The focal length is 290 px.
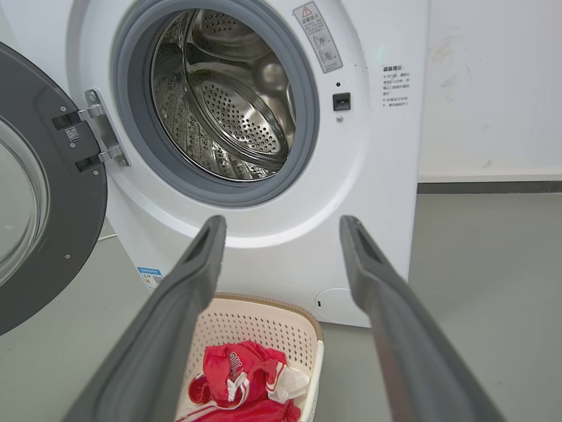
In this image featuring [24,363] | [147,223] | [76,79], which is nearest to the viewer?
[76,79]

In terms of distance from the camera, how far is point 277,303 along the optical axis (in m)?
0.535

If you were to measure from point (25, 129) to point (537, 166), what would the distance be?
1257 millimetres

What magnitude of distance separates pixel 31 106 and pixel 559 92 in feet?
3.926

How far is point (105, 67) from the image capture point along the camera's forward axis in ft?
1.468

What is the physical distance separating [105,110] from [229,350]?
0.501 meters

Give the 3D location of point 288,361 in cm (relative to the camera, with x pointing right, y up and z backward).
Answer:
(1.5, -30.0, -57.7)

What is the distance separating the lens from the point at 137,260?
2.211ft

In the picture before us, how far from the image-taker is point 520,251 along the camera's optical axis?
0.733m

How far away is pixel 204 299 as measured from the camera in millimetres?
87

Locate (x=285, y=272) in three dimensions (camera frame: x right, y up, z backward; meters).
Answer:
(0.007, -0.120, -0.565)

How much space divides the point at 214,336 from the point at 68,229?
1.156 ft

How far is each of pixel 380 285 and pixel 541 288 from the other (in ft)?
2.637

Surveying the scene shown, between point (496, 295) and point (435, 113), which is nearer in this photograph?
point (496, 295)

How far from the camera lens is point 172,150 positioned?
56.1 centimetres

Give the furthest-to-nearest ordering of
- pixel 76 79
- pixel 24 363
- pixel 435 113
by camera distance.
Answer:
pixel 435 113, pixel 24 363, pixel 76 79

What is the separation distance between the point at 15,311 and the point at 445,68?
1.113m

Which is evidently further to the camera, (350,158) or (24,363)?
(24,363)

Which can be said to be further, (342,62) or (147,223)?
(147,223)

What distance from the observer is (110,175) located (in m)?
0.558

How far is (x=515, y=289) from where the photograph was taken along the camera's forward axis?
64.9 cm

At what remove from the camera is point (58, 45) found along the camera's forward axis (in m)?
0.423

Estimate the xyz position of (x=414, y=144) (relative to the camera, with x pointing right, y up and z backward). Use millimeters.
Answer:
(169, 84, -368)
